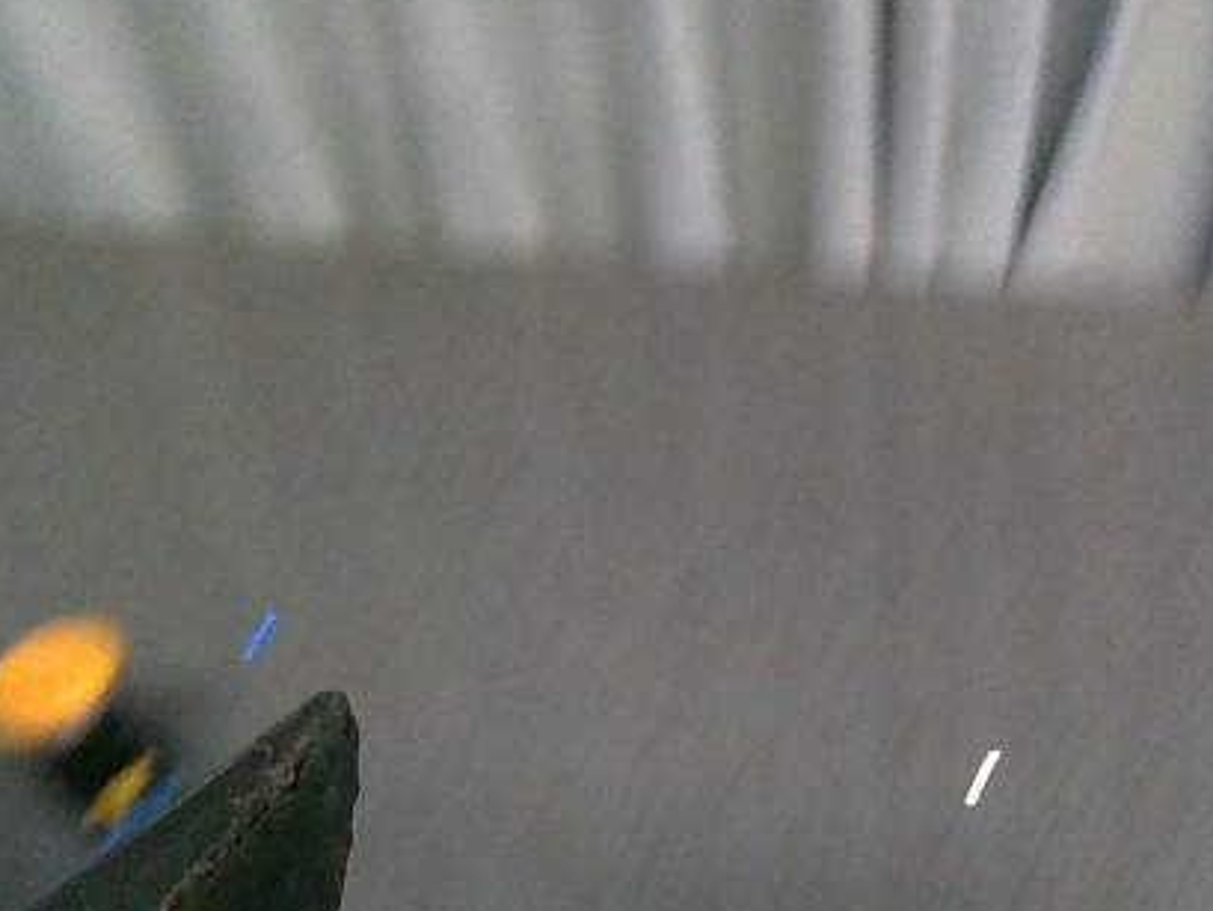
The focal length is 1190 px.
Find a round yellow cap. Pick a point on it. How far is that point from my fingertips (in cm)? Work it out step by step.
Where the fingertips would meet: at (843, 733), depth ≈ 10.0 cm
Round yellow cap: at (54, 675), depth ≈ 33.1 cm
Forward = object depth - fingertip depth = 33.1 - 10.0 = 23.1 cm
Right of the fingertips ≈ -20.5 cm
Down from the fingertips ≈ 3.6 cm
Distance = √(forward² + right² + down²) = √(23.1² + (-20.5)² + 3.6²) = 31.1 cm
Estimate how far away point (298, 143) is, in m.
0.73
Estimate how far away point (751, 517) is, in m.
0.47
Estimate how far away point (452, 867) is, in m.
0.35
